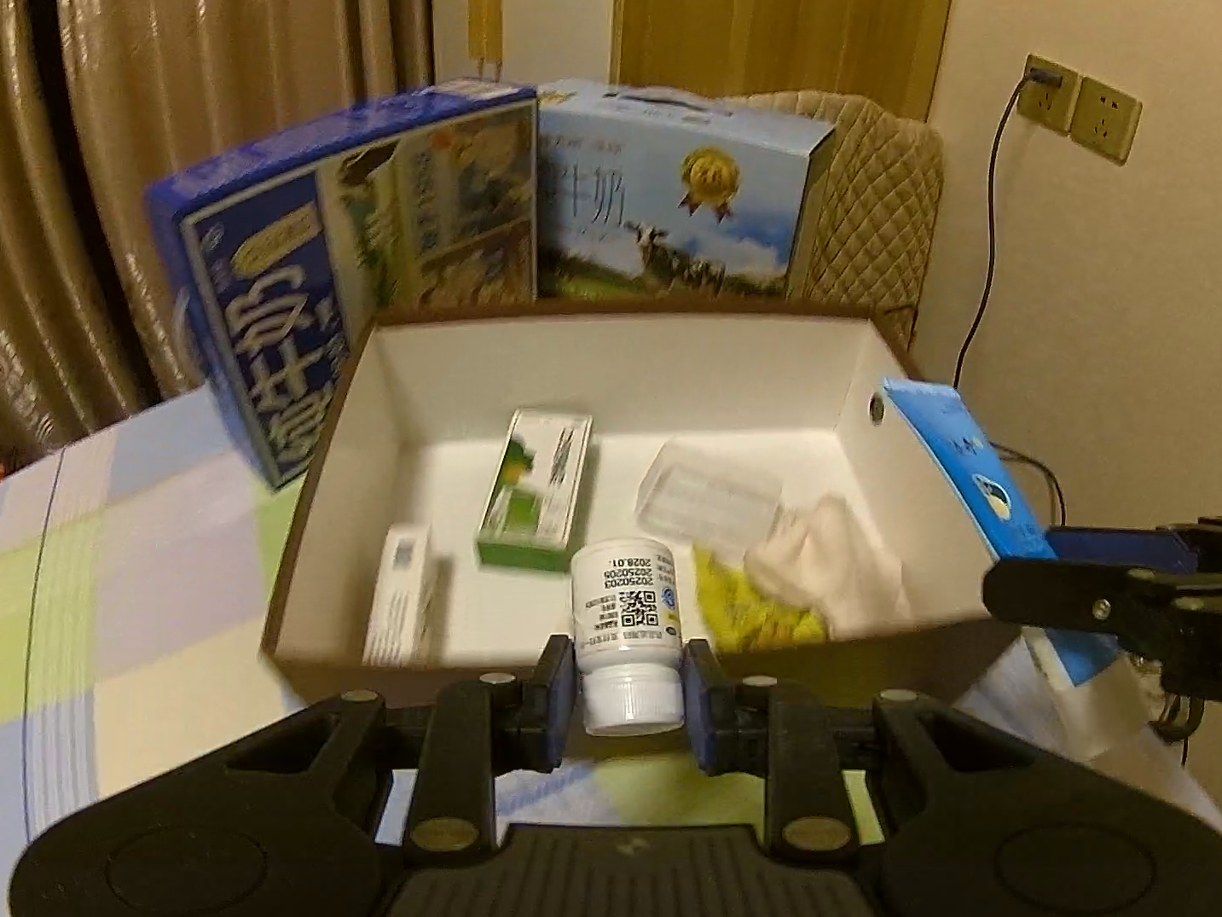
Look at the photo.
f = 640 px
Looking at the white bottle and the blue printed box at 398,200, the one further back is the blue printed box.
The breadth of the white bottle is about 1.0 inches.
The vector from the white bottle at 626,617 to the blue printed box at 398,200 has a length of 13.9 inches.
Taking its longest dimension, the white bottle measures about 1.8 inches.
